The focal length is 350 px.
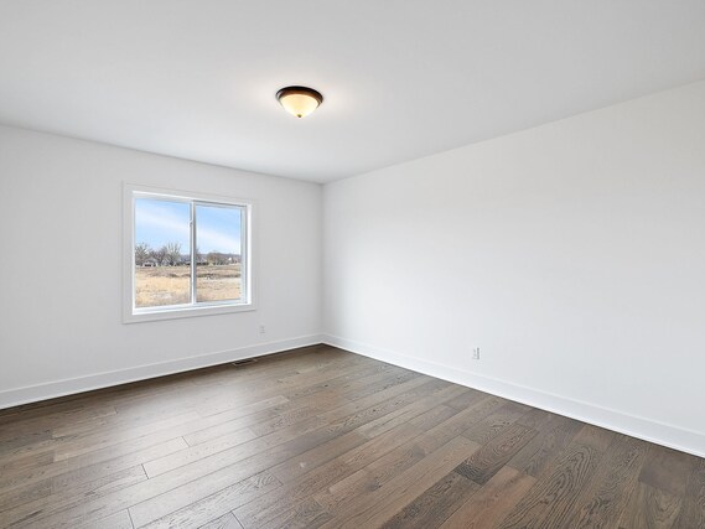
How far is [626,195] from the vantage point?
2.63 metres

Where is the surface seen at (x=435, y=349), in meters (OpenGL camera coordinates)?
(0.94, -0.97, -3.94)

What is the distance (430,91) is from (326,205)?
3.07 meters

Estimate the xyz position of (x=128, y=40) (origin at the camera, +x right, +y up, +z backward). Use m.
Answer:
(-1.22, 1.22, -1.91)

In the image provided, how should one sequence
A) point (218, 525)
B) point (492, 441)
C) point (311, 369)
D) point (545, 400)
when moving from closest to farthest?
1. point (218, 525)
2. point (492, 441)
3. point (545, 400)
4. point (311, 369)

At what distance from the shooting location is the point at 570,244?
2928 millimetres

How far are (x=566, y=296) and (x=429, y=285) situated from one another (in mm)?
1407

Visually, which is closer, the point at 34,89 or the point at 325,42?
the point at 325,42

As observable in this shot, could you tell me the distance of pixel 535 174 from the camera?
10.3 ft

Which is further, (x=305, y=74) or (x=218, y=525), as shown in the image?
(x=305, y=74)

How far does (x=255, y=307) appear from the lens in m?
4.68

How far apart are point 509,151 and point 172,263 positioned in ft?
12.6

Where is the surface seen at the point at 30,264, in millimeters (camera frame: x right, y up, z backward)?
(-2911, 0, -3177)

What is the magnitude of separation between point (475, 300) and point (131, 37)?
337 centimetres

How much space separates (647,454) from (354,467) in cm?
199

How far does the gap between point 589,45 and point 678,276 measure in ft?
5.54

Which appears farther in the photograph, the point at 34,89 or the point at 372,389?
the point at 372,389

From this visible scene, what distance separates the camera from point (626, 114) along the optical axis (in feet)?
8.61

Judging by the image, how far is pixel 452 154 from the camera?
3766 millimetres

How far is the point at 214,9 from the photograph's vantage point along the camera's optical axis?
168 centimetres

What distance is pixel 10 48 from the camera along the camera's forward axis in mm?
1971

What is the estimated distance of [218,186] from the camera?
4345 millimetres

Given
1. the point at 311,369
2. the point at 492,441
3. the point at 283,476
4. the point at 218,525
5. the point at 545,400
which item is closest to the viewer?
the point at 218,525
